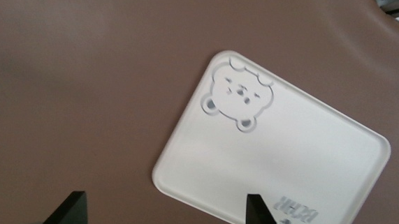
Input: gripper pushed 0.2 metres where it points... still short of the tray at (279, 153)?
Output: yes
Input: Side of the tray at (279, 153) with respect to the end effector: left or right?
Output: right
